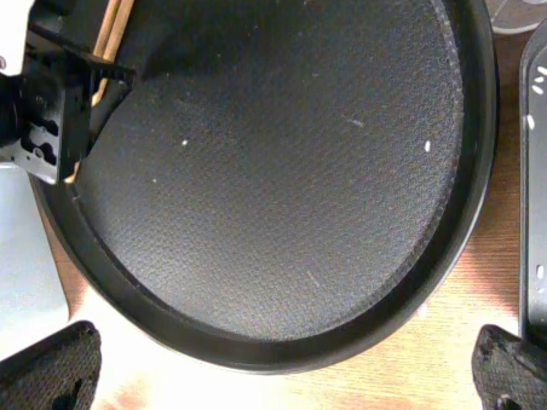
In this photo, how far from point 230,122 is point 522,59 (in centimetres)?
18.1

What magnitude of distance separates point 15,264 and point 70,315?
7.8cm

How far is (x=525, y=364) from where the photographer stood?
74mm

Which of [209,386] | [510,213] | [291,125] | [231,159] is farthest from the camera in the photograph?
[209,386]

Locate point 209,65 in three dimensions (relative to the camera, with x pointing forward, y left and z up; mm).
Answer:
(276, 45, 98)

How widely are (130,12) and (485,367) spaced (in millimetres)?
316

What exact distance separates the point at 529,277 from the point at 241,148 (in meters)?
0.199

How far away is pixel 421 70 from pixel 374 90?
0.093 ft

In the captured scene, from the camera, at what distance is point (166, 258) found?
335mm

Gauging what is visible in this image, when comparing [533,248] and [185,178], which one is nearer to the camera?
[533,248]

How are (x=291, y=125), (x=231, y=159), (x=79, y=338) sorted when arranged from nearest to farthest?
(x=79, y=338), (x=291, y=125), (x=231, y=159)

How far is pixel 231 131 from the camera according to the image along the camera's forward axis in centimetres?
28.1

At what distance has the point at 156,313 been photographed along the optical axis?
0.347 meters

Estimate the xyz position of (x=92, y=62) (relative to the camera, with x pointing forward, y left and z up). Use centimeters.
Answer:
(22.5, 10.3, 8.2)

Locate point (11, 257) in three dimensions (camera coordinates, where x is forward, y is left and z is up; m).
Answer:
(0.366, 0.241, -0.048)

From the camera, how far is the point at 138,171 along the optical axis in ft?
1.068

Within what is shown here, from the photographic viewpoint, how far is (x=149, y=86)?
302 millimetres

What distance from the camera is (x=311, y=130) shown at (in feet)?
0.841

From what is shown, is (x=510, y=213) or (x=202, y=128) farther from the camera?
(x=202, y=128)

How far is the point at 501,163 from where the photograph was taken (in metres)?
0.217

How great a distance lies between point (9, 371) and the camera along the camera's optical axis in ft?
0.224

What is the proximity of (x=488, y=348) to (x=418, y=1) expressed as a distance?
7.71 inches

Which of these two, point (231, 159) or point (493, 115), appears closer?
point (493, 115)
